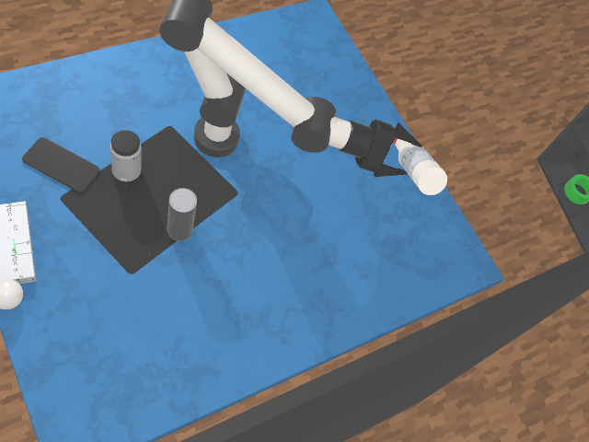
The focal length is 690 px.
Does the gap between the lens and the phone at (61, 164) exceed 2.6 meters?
nope
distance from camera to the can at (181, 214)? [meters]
1.33 meters
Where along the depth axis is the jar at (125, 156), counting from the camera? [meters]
1.38 meters
